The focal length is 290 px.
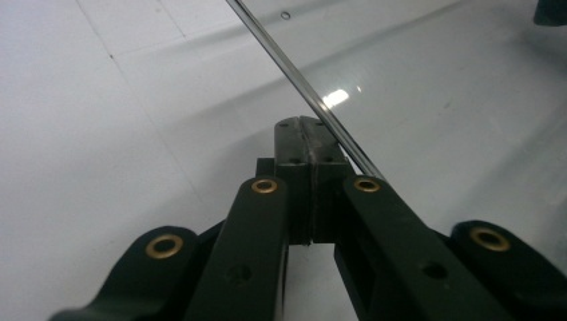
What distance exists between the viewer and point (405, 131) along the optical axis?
13.4 cm

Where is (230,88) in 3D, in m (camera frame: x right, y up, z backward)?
(-0.022, 0.030, -0.122)

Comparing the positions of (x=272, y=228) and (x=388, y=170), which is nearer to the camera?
(x=272, y=228)

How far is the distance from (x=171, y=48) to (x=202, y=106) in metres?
0.031

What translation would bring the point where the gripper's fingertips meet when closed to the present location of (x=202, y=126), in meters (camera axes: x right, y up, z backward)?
(-0.036, 0.009, -0.005)

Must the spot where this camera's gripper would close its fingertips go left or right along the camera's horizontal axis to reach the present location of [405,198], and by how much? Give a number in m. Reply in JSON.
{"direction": "right", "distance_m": 0.046}

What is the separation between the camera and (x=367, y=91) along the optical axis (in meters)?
0.139

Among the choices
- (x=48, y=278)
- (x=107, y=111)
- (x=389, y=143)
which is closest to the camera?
(x=48, y=278)

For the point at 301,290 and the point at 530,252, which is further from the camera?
the point at 301,290

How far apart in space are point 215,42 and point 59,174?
8.1 cm

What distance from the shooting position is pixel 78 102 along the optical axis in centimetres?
10.5

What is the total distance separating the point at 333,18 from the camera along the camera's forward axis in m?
0.154

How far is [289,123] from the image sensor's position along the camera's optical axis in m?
0.113

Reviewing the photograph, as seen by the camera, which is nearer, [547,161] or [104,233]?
[104,233]

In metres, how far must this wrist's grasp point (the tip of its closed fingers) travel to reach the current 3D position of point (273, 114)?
0.022

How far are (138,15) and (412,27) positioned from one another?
145mm

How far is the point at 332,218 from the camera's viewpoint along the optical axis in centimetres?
8.6

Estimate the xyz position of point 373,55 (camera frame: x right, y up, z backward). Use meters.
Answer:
(0.047, 0.055, -0.150)

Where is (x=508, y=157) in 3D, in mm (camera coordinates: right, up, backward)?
(112, 2, -143)

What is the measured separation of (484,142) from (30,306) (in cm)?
18.8

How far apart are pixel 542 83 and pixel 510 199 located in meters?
0.093

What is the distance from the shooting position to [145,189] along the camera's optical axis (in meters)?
0.099

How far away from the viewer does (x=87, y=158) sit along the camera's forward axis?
0.098 m

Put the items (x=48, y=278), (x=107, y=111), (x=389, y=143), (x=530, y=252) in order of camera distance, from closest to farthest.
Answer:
(x=530, y=252)
(x=48, y=278)
(x=107, y=111)
(x=389, y=143)

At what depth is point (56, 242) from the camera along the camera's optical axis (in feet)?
0.286

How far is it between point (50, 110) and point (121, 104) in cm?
2.3

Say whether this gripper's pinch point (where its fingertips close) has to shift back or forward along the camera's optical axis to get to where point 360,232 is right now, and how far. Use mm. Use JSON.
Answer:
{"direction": "back", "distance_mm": 42}
